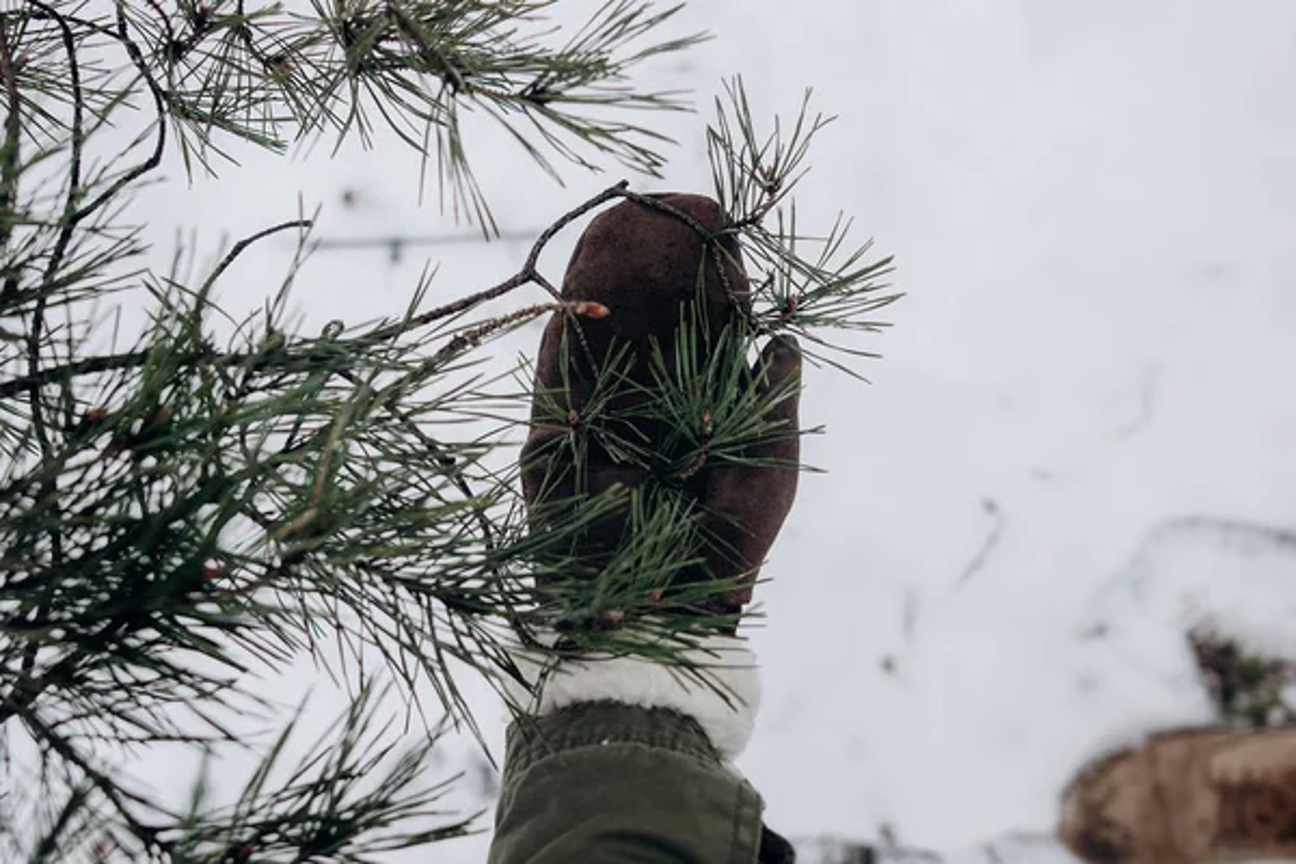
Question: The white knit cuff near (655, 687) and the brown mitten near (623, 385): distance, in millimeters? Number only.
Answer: 199

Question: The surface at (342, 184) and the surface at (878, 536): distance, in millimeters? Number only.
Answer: 438

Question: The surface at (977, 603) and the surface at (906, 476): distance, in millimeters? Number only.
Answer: 92

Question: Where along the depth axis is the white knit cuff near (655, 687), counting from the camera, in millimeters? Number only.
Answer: 861

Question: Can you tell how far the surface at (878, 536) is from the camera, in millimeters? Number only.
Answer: 1079

